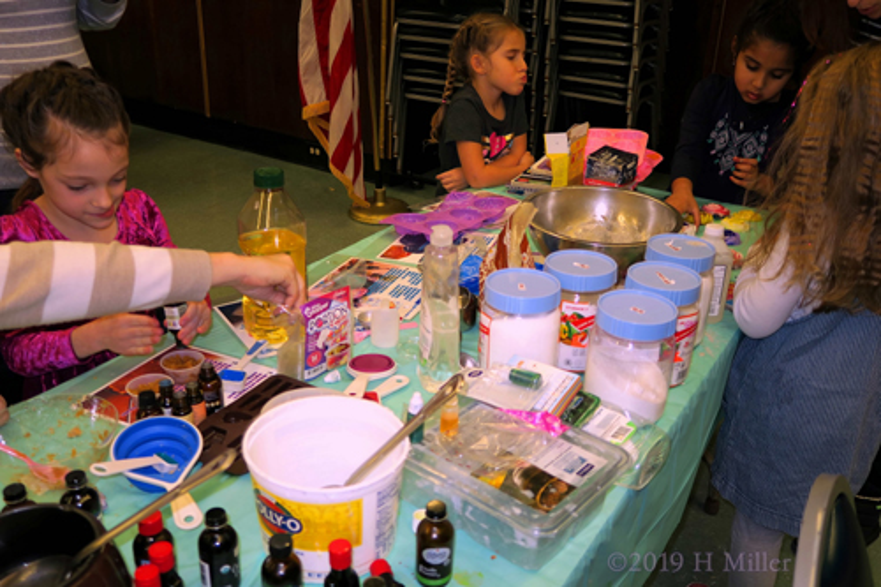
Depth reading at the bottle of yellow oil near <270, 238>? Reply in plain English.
Looking through the camera, the bottle of yellow oil near <270, 238> is about 1.78 meters away.
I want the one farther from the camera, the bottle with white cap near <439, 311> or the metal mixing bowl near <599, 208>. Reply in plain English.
Of the bottle with white cap near <439, 311> and the metal mixing bowl near <599, 208>, the one sitting further away is the metal mixing bowl.
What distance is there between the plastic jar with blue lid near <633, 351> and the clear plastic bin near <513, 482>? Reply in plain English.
The 3D distance between the plastic jar with blue lid near <633, 351> and the clear plastic bin near <513, 482> comes to 0.28 meters.
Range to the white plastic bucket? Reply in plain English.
Relative to the camera, the white plastic bucket sits at a depth of 1.25 meters.
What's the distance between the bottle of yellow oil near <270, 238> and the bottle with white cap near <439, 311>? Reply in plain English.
The distance separating the bottle of yellow oil near <270, 238> and the bottle with white cap near <439, 311> is roughly 0.40 meters.
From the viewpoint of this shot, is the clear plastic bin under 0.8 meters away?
No.
